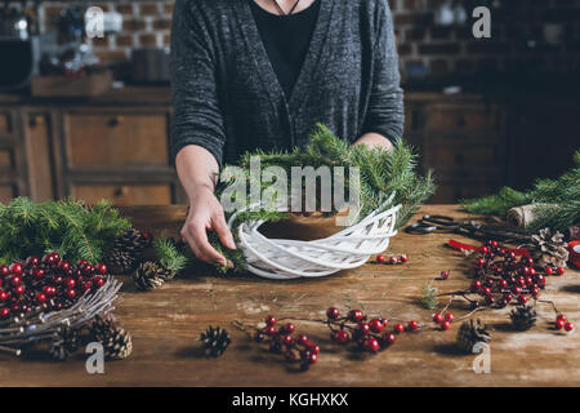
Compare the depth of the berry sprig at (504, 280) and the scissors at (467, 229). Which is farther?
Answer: scissors
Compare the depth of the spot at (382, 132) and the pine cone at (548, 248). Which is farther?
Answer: spot at (382, 132)
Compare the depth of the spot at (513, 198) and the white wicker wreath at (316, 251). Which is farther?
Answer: spot at (513, 198)
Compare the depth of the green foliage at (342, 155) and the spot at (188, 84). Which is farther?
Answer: spot at (188, 84)
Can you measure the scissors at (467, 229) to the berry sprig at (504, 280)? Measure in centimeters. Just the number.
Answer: 24.6
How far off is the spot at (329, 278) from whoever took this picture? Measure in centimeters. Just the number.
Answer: 122.3
